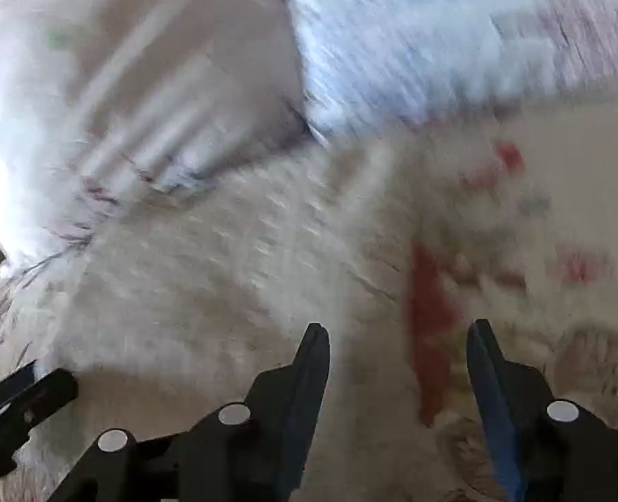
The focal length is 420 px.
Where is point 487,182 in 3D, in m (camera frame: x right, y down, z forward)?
(0.099, -0.038, 0.218)

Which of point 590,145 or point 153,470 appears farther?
point 590,145

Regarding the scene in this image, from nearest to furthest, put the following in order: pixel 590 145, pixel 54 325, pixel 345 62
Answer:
pixel 590 145 → pixel 54 325 → pixel 345 62

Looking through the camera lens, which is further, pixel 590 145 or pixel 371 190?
pixel 590 145

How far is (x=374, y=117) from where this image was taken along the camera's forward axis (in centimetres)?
27.9

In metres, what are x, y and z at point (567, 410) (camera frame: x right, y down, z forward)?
(0.049, 0.033, 0.067)

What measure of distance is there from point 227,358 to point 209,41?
25.0 cm

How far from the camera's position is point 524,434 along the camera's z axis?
0.07m

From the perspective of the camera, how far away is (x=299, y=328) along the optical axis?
5.92 inches

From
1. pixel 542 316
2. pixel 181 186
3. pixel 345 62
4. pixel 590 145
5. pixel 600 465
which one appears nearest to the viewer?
pixel 600 465

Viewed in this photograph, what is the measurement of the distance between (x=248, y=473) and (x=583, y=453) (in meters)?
0.06

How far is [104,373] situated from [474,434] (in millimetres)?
172

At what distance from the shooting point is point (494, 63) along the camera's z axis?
8.64 inches

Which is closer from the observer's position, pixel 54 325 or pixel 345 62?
pixel 54 325

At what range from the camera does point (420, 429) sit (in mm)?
143

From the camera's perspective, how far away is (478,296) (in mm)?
175

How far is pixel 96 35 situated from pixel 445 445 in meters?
0.37

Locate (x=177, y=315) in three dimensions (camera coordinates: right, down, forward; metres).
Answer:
(-0.059, 0.029, 0.181)

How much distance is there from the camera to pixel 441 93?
9.79 inches

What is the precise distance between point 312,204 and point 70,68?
0.900 feet

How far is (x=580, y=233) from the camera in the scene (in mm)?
167

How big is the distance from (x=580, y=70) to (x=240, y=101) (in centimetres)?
24.8

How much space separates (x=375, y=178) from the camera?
177mm
